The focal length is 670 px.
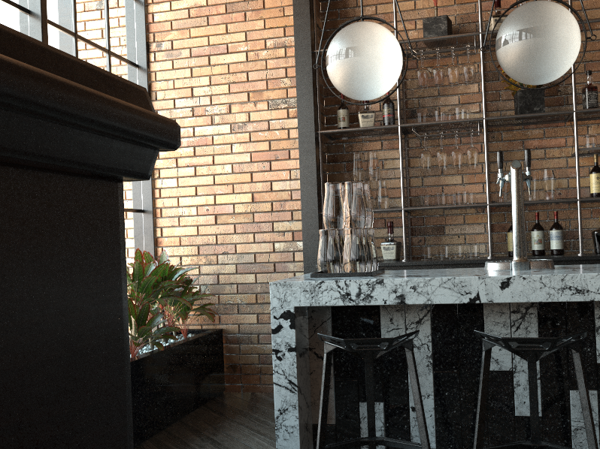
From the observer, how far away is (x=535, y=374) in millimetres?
2382

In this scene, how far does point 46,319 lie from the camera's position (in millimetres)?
334

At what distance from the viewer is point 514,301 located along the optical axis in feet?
8.03

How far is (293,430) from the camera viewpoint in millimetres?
2659

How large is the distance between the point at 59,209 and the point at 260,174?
4.42 metres

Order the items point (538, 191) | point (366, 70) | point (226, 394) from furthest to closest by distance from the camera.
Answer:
1. point (226, 394)
2. point (538, 191)
3. point (366, 70)

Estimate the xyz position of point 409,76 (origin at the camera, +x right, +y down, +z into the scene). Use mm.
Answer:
(804, -1084, 4895)

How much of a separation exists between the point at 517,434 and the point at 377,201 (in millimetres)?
2306

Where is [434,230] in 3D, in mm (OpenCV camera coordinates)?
(983, 47, 4831)

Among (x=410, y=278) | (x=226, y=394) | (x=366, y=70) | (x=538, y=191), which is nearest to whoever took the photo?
(x=410, y=278)

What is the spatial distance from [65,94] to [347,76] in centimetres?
262

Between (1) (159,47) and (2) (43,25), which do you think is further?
(1) (159,47)

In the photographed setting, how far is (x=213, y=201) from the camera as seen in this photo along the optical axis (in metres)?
4.84

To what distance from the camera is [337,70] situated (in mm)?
2864

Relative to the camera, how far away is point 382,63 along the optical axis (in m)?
2.81

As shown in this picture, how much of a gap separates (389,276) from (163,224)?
8.58ft

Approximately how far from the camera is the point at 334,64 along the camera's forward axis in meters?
2.87

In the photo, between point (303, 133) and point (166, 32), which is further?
point (166, 32)

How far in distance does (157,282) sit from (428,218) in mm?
1980

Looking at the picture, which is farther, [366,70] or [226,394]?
[226,394]

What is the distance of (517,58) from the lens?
2681 millimetres

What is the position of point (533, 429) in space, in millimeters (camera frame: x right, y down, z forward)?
(859, 756, 2417)

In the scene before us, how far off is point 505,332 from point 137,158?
248cm
